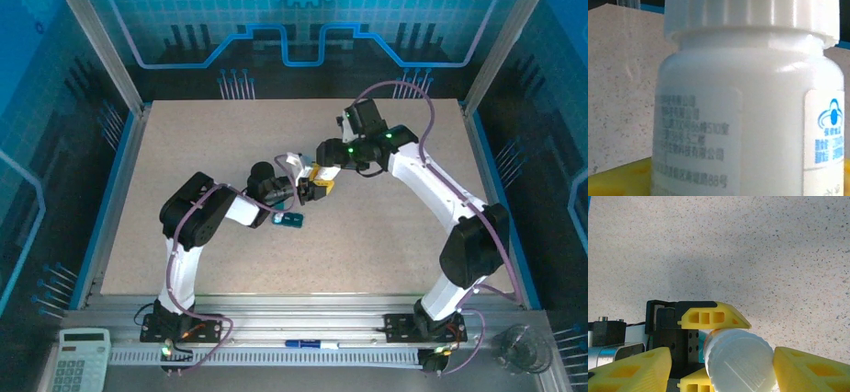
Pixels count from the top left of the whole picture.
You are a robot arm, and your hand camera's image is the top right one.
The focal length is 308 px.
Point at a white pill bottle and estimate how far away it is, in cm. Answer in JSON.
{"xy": [748, 131], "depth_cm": 5.2}
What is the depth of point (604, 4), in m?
0.654
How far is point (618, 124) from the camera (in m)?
0.312
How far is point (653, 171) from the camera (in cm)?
6.3
